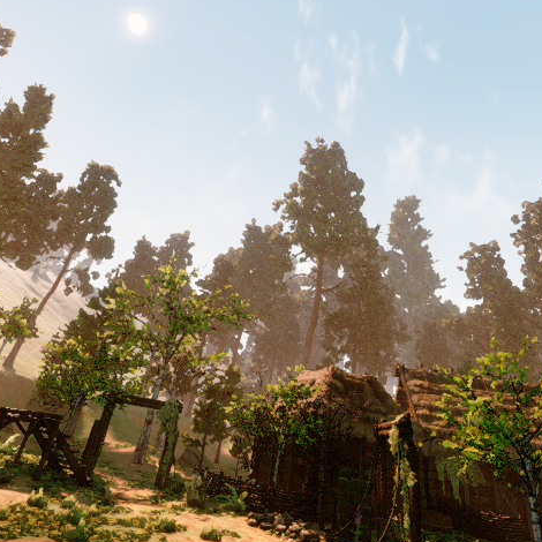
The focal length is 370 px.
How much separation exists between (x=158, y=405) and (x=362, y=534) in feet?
36.2

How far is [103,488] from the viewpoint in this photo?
52.1 feet

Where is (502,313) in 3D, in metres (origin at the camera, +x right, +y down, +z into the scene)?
(35.74, 6.23, 57.09)

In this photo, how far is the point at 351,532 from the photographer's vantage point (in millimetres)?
13075

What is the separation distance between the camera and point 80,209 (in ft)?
170

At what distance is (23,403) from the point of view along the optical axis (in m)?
35.9

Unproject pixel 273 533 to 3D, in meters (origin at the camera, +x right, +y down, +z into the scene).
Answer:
(0.12, 8.27, 12.73)

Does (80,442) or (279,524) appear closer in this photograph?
(279,524)

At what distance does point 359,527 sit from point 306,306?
64.8m

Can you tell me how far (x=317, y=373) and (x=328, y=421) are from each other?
13.5 ft

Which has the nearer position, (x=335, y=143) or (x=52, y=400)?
(x=52, y=400)

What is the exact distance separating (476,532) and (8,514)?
17.3 m

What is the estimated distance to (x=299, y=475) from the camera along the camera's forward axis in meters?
17.8

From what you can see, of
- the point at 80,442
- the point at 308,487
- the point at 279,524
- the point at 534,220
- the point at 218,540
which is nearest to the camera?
the point at 218,540

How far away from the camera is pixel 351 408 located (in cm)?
1857

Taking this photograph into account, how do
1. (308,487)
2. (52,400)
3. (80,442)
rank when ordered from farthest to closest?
(80,442), (52,400), (308,487)

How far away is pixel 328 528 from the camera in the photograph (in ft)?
42.8

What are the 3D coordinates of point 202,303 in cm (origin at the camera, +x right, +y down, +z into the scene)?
(-444, 201, 2455)

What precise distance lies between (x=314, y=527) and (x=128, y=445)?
2388 cm

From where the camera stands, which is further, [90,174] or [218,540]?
[90,174]

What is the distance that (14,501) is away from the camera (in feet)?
35.1

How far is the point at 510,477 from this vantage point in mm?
19484

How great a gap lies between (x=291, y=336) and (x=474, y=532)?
48.5 meters
